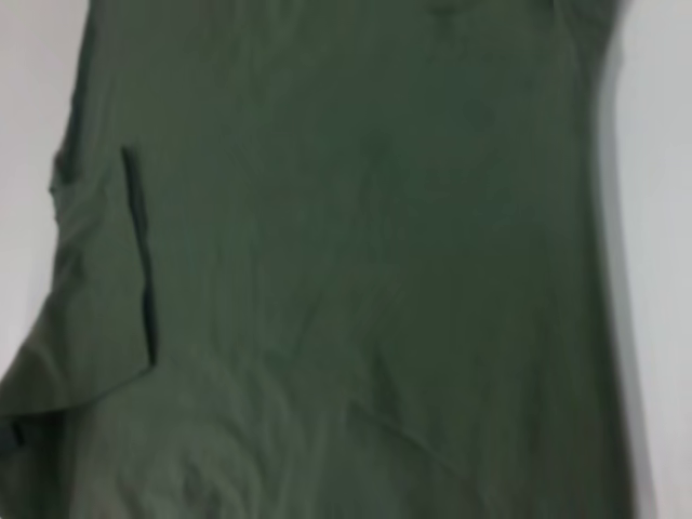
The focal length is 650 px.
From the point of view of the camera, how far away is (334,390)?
312mm

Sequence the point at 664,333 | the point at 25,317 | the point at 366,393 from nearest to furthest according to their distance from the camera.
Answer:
the point at 664,333 → the point at 366,393 → the point at 25,317

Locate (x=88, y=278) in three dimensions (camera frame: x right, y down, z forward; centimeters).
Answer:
(-20.9, 1.4, 52.2)

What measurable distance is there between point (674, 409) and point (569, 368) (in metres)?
0.04

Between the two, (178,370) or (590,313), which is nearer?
(590,313)

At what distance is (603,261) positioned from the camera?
23.5 cm

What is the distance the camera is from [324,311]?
0.33 metres

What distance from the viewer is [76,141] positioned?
0.59 metres

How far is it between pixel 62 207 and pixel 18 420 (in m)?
0.18

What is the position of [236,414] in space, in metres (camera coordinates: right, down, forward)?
(-0.064, 0.084, 0.361)

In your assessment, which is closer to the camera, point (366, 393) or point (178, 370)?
point (366, 393)

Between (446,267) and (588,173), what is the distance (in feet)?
0.23

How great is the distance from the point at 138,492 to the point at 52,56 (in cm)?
48.9

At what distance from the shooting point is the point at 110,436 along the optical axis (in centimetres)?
45.2

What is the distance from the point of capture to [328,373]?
0.32m

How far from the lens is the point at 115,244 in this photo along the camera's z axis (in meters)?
0.50

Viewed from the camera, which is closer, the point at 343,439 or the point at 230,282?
the point at 343,439

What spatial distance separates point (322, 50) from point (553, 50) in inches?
5.77

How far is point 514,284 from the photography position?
0.26 metres

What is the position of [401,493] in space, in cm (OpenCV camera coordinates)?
(2.0, 9.6, 27.3)

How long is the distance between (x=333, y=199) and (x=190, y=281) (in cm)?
13.4

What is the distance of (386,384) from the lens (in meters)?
0.29

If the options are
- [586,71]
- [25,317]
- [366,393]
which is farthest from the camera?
[25,317]
